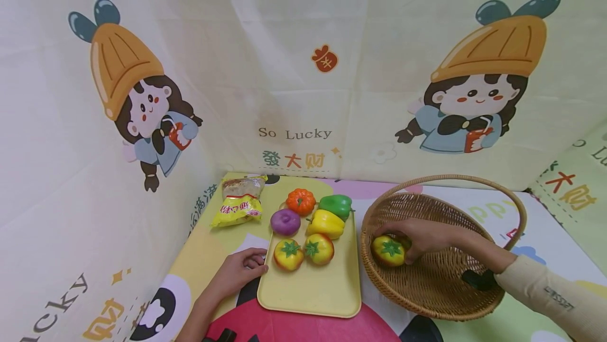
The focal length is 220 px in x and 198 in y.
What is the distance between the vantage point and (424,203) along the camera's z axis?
0.545 meters

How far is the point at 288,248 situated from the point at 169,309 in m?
0.282

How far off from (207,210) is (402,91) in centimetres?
63.4

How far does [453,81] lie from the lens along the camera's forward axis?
1.615 feet

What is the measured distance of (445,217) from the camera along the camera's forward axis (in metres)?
0.532

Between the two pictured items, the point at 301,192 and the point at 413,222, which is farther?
the point at 301,192

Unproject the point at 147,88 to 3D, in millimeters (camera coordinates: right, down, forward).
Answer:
(-340, -197, 475)

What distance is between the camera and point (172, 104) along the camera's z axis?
0.558 m

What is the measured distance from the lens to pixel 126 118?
0.410 meters

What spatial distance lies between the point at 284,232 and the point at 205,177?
40.2cm

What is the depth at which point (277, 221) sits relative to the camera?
55.8 cm

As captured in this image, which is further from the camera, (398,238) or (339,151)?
(339,151)

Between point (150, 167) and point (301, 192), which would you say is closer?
point (150, 167)

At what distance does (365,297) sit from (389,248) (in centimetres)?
12.9

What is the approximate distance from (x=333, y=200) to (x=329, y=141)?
196 millimetres

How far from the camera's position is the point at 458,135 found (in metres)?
0.574

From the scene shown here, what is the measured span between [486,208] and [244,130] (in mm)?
751

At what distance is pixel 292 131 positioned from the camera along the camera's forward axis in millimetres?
621

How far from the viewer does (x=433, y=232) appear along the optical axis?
410mm

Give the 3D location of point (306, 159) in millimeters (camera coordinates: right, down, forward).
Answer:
(7, -39, 692)

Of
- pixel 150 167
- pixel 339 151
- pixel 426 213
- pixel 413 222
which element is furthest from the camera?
pixel 339 151

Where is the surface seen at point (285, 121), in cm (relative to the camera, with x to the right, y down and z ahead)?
(-5.3, -15.2, 60.5)

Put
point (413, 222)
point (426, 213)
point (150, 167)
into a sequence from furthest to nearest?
point (426, 213), point (150, 167), point (413, 222)
